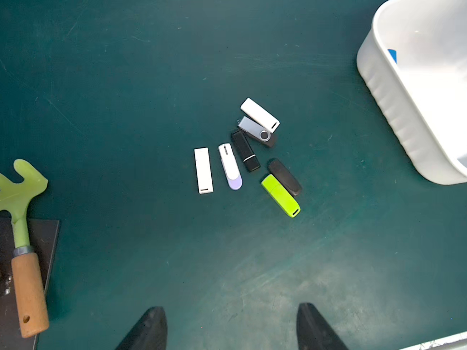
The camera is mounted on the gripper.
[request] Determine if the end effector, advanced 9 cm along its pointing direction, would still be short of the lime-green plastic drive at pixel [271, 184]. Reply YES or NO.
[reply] YES.
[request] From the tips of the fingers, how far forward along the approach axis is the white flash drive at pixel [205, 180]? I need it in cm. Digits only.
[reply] 20.0
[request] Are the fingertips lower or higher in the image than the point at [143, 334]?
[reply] Higher.
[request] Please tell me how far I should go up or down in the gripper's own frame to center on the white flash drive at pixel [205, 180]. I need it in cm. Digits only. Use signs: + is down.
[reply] +6.8
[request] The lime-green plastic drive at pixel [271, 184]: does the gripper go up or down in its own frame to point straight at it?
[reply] down
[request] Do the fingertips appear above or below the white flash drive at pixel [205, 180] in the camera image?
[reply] Below.
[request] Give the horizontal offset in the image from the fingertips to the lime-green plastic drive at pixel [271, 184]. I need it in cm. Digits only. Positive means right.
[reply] +4.8
